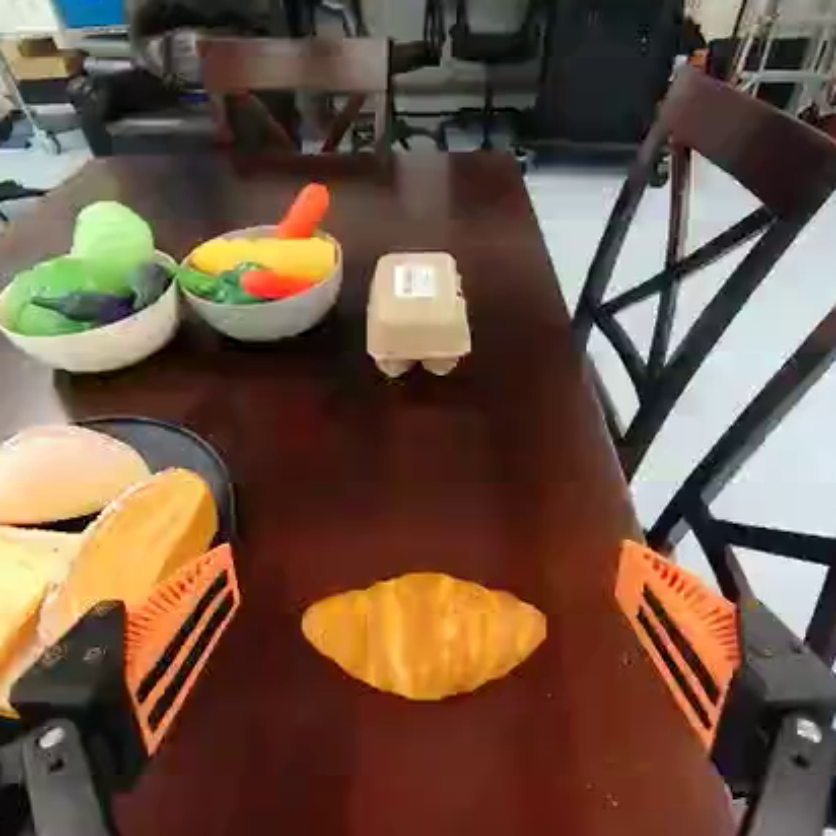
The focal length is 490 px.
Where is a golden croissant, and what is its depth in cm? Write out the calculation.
Location: (419, 636)
Edge pixels: (305, 636), (544, 636)
Size in pixels = 544 - 305 = 239 px
Actual size: about 14.2 cm
Depth = focal length * actual size / size in pixels = 490 * 14.2 / 239 = 29.1 cm
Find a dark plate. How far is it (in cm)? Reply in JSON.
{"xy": [167, 447], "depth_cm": 40.8}
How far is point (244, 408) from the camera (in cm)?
45.5
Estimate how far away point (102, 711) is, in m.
0.108
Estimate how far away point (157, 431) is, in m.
0.418
